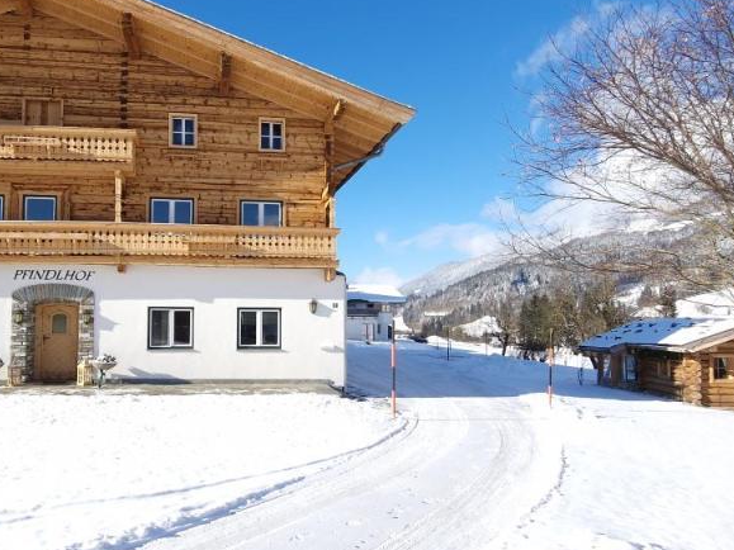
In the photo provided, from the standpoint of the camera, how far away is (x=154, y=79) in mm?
19209

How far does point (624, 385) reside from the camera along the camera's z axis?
34.5 m

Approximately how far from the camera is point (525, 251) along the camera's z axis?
8.69 meters

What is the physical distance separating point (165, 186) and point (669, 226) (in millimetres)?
14966

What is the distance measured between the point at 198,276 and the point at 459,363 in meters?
21.8

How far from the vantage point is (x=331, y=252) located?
18.6m

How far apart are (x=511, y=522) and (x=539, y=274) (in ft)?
15.8

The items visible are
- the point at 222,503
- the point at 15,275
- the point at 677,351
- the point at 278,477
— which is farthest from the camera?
the point at 677,351

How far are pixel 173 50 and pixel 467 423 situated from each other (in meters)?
14.7

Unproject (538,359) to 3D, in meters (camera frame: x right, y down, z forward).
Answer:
(14.14, 7.32, 53.14)

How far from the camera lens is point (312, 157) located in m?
20.3

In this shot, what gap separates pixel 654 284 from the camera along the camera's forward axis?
907 cm

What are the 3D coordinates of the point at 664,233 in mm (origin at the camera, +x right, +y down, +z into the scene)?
(4046, -557, 8891)

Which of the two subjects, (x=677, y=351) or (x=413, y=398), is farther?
(x=677, y=351)

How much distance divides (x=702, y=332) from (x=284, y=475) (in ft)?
84.5

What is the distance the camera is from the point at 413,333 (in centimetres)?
7637

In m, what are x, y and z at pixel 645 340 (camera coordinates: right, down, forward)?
(13.62, 3.33, 31.74)

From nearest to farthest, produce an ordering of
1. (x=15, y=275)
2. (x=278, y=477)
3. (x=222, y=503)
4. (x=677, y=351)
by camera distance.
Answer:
(x=222, y=503) < (x=278, y=477) < (x=15, y=275) < (x=677, y=351)

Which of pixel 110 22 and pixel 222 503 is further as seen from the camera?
pixel 110 22

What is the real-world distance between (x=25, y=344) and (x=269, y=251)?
7.79 metres

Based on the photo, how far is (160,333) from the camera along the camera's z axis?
1756 cm

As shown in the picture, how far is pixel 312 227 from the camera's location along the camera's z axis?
1900 cm

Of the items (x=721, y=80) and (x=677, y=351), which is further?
(x=677, y=351)
